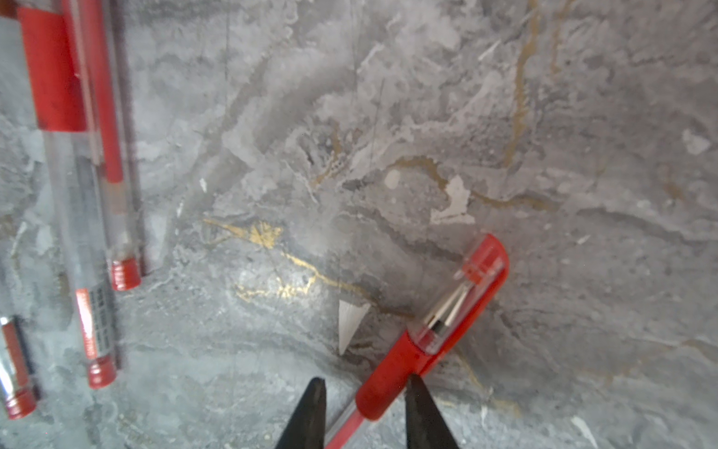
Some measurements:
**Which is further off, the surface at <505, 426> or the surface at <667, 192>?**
the surface at <505, 426>

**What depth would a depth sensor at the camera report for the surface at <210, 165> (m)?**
about 0.097 meters

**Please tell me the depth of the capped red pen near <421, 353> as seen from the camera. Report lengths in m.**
about 0.096 meters

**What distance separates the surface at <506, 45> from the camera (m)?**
about 0.078 meters

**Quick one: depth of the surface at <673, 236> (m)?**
about 0.083 meters

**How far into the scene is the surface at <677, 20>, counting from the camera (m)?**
about 0.072 meters

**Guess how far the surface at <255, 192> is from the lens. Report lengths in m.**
about 0.097 meters

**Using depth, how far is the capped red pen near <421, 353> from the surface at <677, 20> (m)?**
about 0.104 meters

